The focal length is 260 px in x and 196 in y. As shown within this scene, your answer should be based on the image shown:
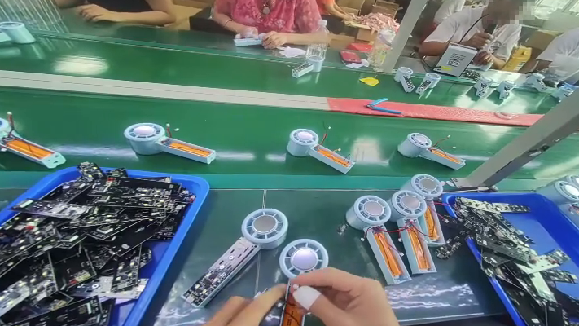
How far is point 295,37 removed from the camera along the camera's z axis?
944 mm

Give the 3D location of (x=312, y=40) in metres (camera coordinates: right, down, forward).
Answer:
(0.087, -0.623, 0.912)

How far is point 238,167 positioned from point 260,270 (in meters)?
0.24

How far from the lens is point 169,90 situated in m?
0.62

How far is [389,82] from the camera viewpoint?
96.2cm

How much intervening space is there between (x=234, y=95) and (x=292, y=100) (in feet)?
0.52

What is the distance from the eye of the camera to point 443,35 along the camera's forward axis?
123.7 cm

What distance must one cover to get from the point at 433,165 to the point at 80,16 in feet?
4.60

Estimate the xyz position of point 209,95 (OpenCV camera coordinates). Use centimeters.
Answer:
(-18.8, -21.7, 62.8)

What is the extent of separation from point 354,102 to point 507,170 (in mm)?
433

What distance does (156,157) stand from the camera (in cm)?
53.5

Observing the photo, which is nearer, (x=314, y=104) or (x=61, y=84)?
(x=61, y=84)

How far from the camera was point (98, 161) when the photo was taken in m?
0.52

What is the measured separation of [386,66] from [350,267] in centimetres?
93.3

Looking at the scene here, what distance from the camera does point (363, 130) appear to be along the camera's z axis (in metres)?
1.13

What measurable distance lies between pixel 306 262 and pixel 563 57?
1.85 metres

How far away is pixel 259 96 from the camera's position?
68.3 centimetres

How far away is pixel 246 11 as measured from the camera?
988 millimetres

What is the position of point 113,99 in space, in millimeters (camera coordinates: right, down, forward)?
(-334, -167, 536)
